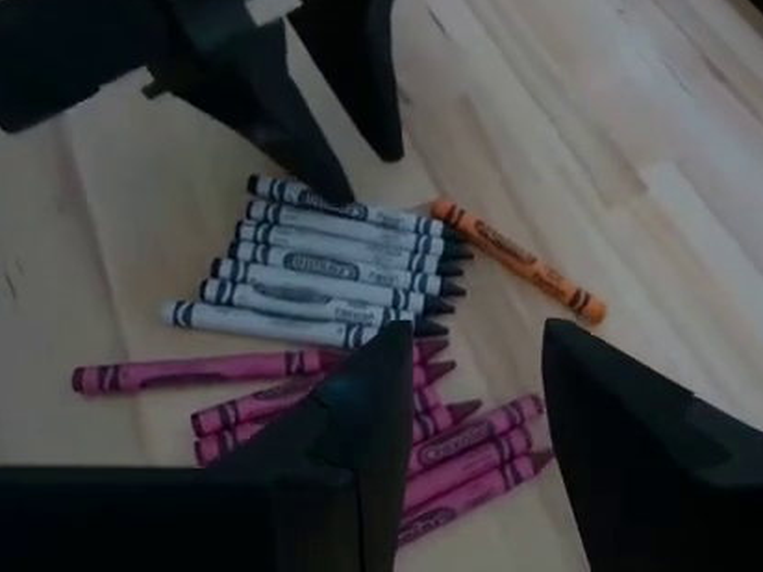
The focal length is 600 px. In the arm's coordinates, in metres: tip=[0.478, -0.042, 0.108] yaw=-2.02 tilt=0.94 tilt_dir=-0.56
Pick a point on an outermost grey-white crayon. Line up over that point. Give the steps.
Outermost grey-white crayon: at (391, 217)
Where the gripper would land: (404, 473)
Offset right in the image ≈ -0.008 m
Offset up in the image ≈ 0.096 m
Image right, in the arm's axes = (cos(yaw), sin(yaw)) = (cos(-2.02), sin(-2.02)) = (-0.434, -0.901)
Image up, in the arm's axes = (-sin(yaw), cos(yaw)) = (0.901, -0.434)
Move = offset right × image right + offset up × image up = -0.008 × (-0.434, -0.901) + 0.096 × (0.901, -0.434) = (0.090, -0.034) m
Target = tip + move = (0.478, -0.042) + (0.090, -0.034) = (0.568, -0.076) m
Length of the move = √(0.090² + (-0.034)²) = 0.096 m
Lined up before moving (within 0.02 m)? 0.096 ≥ 0.02, so no
